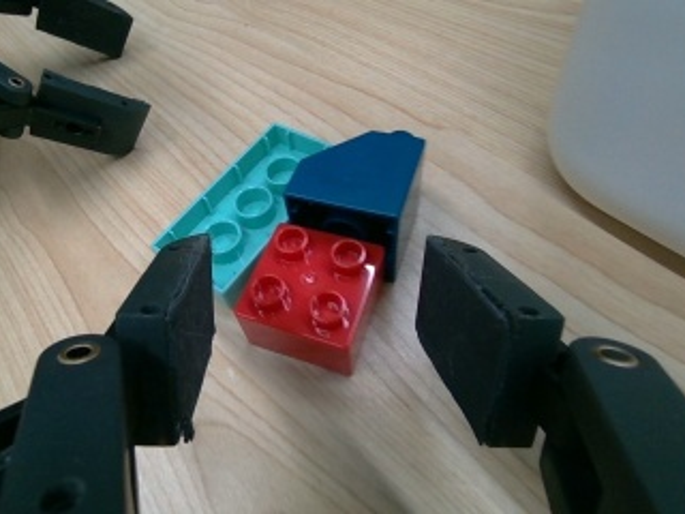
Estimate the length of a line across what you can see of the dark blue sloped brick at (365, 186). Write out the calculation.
Physical size ≈ 3.1 cm
Endpoints: (339, 234), (396, 132)
Size in pixels = √((396 − 339)² + (234 − 132)²) = 117 px
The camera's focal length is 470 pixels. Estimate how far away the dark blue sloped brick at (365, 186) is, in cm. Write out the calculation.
Depth = focal length × physical size / size in pixels = 470 × 3.1 / 117 = 12.5 cm
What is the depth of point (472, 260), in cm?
8.9
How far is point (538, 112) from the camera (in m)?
0.168
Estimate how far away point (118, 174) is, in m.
0.188
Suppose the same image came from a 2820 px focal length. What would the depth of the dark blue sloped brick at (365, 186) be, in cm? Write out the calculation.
Depth = focal length × physical size / size in pixels = 2820 × 3.1 / 117 = 74.7 cm
